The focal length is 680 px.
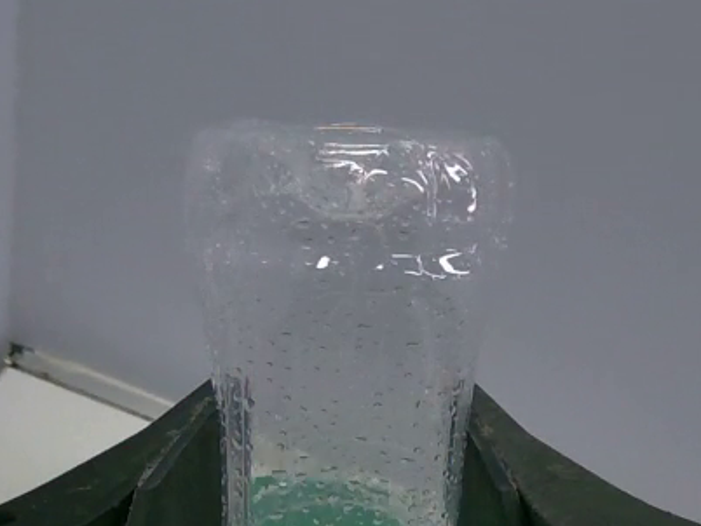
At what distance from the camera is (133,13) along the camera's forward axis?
547 mm

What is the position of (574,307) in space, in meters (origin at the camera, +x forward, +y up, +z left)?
(0.605, -0.040, -0.201)

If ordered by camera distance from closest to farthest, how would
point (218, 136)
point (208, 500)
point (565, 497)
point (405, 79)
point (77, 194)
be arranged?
point (565, 497) → point (208, 500) → point (405, 79) → point (218, 136) → point (77, 194)

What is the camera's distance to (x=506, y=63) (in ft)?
1.679

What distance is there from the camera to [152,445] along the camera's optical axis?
0.105 meters

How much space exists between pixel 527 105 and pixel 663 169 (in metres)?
0.119

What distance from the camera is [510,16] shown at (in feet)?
1.621

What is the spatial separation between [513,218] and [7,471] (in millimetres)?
517

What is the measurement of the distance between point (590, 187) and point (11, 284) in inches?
22.65

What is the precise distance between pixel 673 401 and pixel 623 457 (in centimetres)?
8.6

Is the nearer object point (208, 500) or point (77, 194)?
point (208, 500)

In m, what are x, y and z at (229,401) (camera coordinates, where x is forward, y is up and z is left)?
(0.132, -0.027, 0.024)

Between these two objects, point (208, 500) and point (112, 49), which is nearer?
point (208, 500)

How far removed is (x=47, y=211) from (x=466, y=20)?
16.62 inches

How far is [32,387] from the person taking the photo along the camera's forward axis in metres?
0.719

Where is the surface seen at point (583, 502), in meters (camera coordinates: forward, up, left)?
(0.079, -0.029, -0.028)

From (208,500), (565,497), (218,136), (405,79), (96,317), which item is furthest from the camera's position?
(96,317)

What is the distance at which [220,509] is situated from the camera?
0.395ft

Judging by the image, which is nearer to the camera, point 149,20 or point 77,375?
point 149,20

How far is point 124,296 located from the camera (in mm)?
697

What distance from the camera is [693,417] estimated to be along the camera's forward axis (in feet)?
2.103

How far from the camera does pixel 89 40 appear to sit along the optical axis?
566 millimetres

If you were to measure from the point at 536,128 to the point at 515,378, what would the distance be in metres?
0.252
